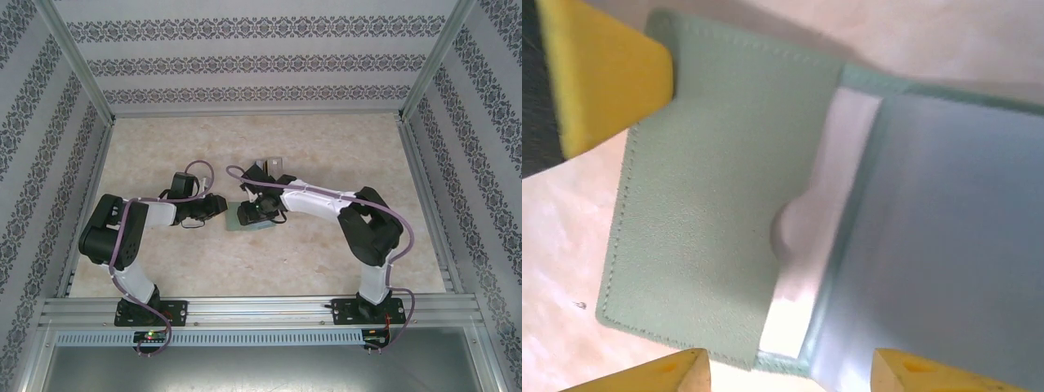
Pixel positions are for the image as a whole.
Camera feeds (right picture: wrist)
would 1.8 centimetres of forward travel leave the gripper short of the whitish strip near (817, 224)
Yes.
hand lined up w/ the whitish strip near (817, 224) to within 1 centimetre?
No.
